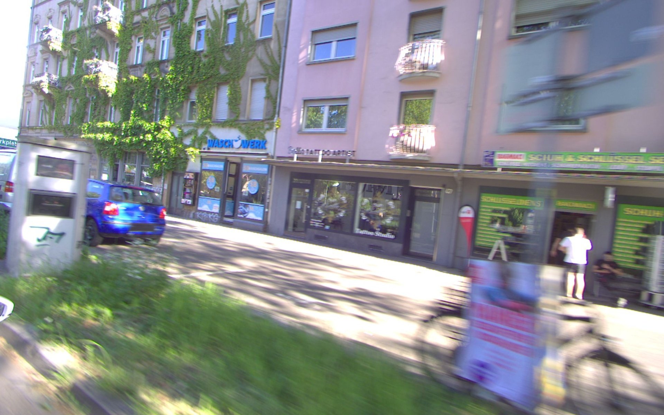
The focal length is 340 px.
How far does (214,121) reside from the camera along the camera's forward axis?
17678mm

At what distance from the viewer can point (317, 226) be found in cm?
1439

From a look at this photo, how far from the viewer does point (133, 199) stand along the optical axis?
9.06 meters

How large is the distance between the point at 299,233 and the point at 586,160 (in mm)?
11248

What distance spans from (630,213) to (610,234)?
709 millimetres

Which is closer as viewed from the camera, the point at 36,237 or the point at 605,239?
the point at 36,237

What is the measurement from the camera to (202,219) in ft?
57.7

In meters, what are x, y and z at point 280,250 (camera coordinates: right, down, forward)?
(-1.70, 1.03, 10.94)

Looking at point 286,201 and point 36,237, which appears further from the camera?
point 286,201

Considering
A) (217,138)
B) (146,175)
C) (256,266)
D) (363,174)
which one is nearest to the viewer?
(256,266)

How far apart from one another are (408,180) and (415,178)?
272 millimetres

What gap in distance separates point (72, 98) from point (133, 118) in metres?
8.73

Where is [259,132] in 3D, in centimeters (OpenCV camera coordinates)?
(-341, -375, 1583)

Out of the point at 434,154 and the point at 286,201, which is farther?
the point at 286,201

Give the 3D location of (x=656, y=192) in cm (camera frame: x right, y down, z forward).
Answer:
(846, -61, 895)

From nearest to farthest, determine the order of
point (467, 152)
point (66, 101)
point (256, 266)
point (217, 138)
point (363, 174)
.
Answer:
point (256, 266)
point (467, 152)
point (363, 174)
point (217, 138)
point (66, 101)

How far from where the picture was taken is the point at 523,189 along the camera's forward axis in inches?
412

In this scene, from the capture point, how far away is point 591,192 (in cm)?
961

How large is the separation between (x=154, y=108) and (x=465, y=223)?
61.9ft

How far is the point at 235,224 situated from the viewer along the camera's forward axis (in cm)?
1636

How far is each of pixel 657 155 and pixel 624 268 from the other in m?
2.93

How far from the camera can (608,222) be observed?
30.9ft

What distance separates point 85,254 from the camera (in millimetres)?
5925
